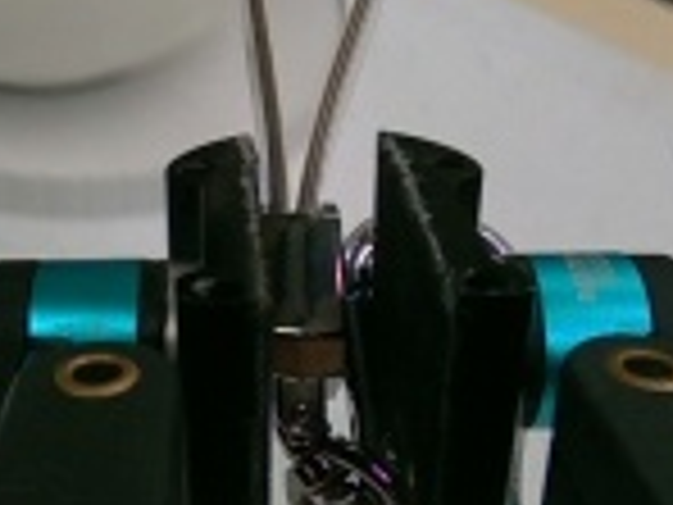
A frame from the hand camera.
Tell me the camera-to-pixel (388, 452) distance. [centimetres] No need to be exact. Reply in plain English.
About 11 cm from the camera.
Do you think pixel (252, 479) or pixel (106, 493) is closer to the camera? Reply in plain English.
Pixel (106, 493) is closer to the camera.
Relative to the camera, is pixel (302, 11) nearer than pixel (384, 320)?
No.
